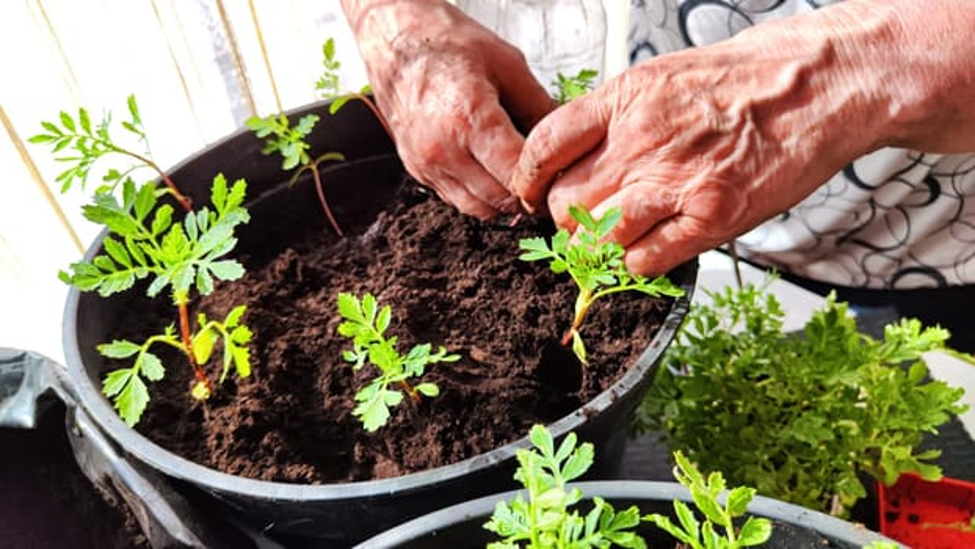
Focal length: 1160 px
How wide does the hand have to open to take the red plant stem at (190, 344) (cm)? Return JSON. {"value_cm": 0.4}
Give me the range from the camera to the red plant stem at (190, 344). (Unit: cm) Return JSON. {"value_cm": 62.1}
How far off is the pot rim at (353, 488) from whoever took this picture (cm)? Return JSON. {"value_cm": 53.8}
